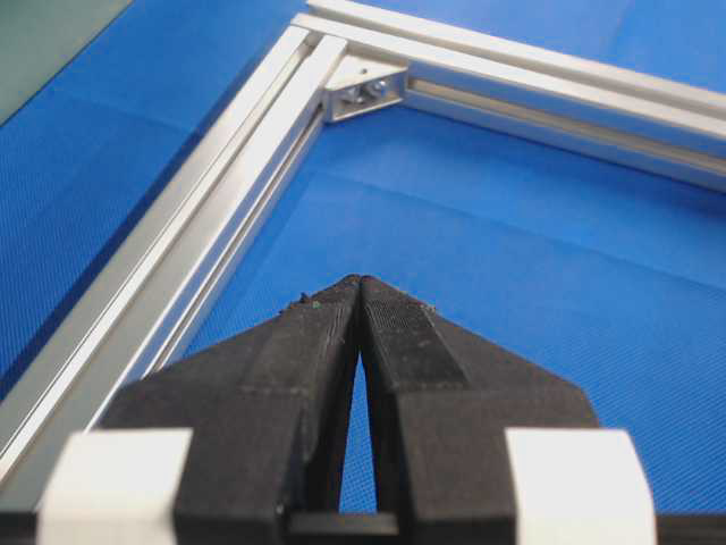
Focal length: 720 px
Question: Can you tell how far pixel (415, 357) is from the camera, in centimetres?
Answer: Roughly 9.0 cm from the viewpoint.

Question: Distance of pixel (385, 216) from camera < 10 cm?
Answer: no

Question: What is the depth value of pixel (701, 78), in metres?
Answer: Somewhere near 0.364 m.

